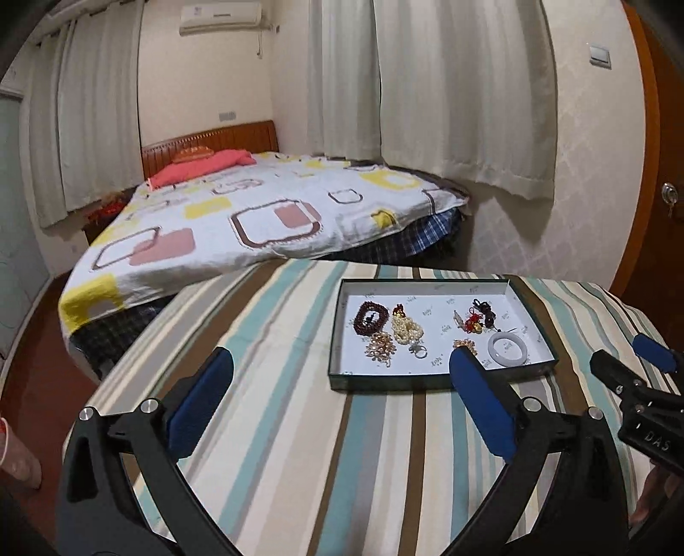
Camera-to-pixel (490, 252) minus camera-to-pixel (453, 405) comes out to 737 millimetres.
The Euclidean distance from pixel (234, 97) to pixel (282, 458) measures 2850 millimetres.
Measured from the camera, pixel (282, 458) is 227 millimetres away.
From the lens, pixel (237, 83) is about 1951 millimetres away.
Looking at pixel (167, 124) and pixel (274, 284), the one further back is pixel (167, 124).
